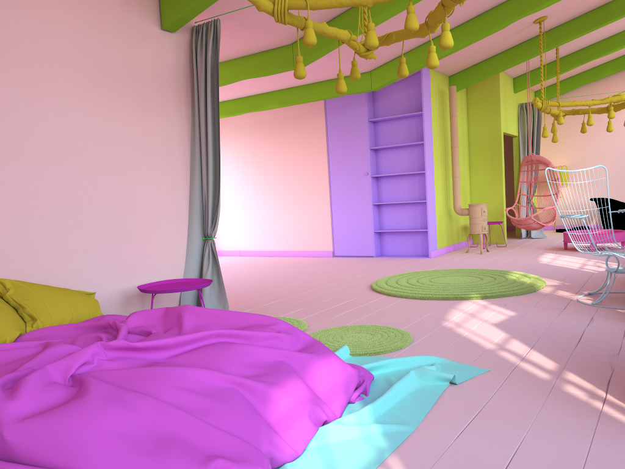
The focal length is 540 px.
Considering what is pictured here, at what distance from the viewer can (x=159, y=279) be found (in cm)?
481

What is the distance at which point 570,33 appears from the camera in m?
8.43

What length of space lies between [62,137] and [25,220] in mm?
686

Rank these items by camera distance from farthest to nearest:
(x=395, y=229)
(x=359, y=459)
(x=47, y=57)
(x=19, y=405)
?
(x=395, y=229)
(x=47, y=57)
(x=359, y=459)
(x=19, y=405)

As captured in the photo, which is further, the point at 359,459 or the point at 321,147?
the point at 321,147

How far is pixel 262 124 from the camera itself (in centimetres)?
1038

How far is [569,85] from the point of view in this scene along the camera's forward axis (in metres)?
12.1

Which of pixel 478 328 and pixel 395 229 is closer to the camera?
pixel 478 328

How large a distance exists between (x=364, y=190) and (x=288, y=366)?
6.92 m

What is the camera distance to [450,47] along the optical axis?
3704 mm

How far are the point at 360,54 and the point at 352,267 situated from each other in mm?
3911

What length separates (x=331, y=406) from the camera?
2.59 meters

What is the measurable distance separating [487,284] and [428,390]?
3127 mm

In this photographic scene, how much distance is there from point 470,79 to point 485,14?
223cm

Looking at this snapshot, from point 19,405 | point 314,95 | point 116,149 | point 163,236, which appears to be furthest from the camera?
point 314,95

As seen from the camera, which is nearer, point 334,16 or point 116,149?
point 116,149

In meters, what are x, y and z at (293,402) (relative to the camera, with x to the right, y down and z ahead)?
(-0.08, 0.69, 2.33)

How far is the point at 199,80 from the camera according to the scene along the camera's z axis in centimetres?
502

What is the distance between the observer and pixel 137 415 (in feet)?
6.36

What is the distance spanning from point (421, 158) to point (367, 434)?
7053mm

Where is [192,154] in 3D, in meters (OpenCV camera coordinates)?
(-1.13, -0.82, 5.12)

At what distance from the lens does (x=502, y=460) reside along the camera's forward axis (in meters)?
2.13

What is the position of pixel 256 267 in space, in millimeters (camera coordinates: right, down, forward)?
(-930, 445, 8918)
